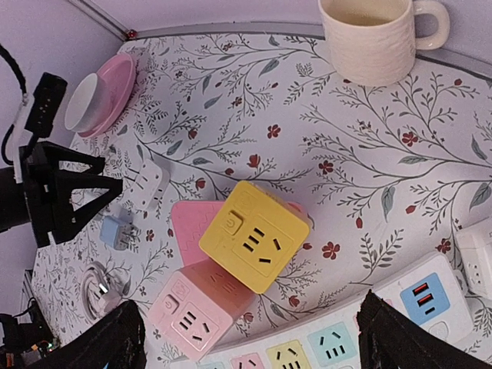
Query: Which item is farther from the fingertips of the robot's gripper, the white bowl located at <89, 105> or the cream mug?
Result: white bowl
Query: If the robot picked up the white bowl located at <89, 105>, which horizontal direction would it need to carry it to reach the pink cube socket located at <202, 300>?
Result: right
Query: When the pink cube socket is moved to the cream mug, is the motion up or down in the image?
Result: up
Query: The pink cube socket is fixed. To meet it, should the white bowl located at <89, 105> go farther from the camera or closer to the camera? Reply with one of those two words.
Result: closer
